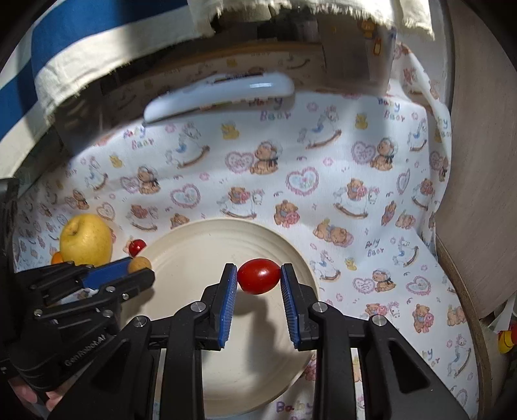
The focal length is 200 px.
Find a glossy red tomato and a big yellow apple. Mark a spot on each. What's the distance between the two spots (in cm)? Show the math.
Glossy red tomato: pixel (259, 274), depth ≈ 11.9 cm
Big yellow apple: pixel (89, 248), depth ≈ 17.5 cm
Difference across the image ≈ 20.8 cm
Depth difference = 17.5 − 11.9 = 5.6 cm
Straight-line distance = √(difference across the image² + depth difference²) = √(20.8² + 5.6²) = 21.5 cm
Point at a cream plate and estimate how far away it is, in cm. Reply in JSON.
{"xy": [259, 363], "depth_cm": 12.5}
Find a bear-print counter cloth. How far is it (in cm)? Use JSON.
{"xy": [349, 175], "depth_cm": 19.3}
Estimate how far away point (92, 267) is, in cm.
12.2
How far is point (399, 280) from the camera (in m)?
0.183
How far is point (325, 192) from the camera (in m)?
0.208
